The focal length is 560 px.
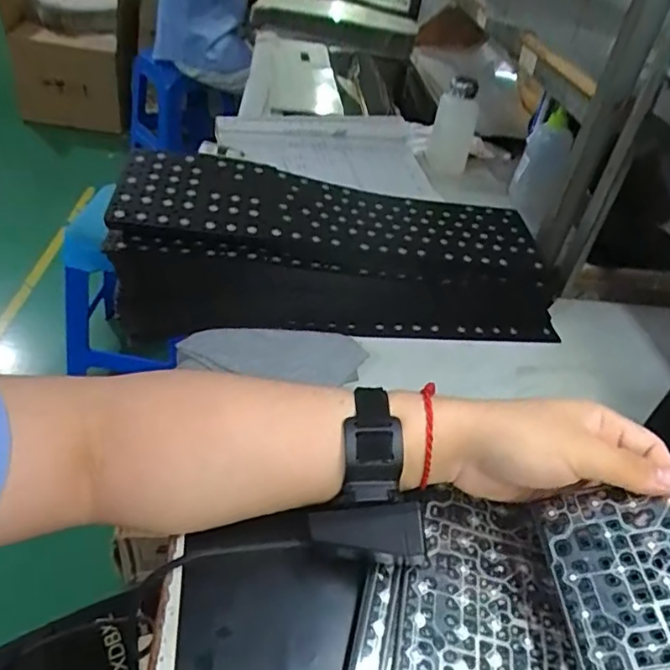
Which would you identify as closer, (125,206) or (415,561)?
(415,561)

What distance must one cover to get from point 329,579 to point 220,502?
3.30 inches

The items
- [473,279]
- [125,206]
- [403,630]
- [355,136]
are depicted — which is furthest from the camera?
[355,136]

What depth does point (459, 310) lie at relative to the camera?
1.897 ft

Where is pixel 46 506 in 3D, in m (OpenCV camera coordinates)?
(-0.167, 0.100, 0.324)

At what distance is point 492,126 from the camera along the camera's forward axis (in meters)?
1.14

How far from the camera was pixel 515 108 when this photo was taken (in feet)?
3.74

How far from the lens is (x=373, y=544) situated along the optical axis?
333mm

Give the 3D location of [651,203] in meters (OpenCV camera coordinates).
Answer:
(0.547, -0.227, 0.965)

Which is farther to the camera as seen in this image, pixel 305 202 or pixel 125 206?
pixel 305 202

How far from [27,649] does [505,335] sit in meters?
0.54

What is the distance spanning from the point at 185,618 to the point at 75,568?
368 millimetres

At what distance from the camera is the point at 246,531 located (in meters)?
0.36

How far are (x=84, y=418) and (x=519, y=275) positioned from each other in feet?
1.45

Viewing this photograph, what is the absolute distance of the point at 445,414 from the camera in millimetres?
352

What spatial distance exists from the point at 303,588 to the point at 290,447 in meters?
0.09

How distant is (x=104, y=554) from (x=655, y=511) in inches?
22.09

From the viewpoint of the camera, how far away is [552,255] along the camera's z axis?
683 mm

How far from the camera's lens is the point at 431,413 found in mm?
354

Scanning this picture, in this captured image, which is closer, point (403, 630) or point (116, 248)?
point (403, 630)

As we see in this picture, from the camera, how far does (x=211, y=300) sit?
21.17 inches

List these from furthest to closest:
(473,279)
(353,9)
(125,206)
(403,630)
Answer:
1. (353,9)
2. (473,279)
3. (125,206)
4. (403,630)

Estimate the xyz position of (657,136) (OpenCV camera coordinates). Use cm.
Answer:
(51.9, -31.9, 89.7)
